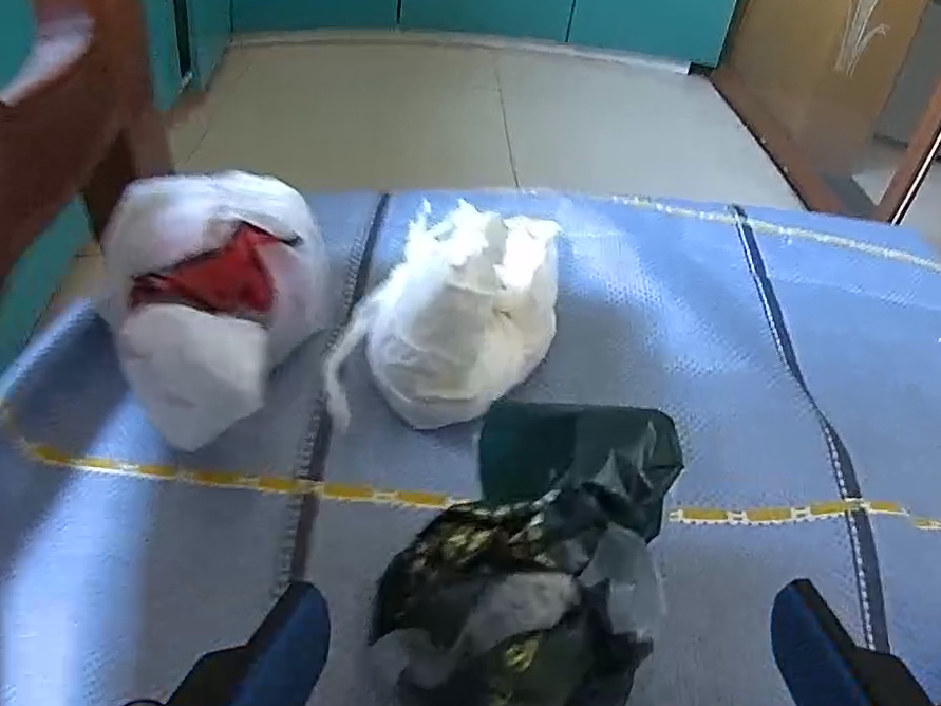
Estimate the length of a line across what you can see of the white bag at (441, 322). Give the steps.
Actual span ≈ 5.9 cm
Endpoints: (438, 426), (445, 218)
Apparent span = √((445 - 438)² + (426 - 218)²) = 208 px
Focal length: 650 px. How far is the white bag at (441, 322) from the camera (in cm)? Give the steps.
Distance = focal length × actual span / apparent span = 650 × 5.9 / 208 = 18.4 cm
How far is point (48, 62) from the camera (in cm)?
13.8
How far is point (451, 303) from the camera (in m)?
0.163
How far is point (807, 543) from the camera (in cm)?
18.4
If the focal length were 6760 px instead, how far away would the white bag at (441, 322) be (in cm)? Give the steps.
Distance = focal length × actual span / apparent span = 6760 × 5.9 / 208 = 191.8 cm
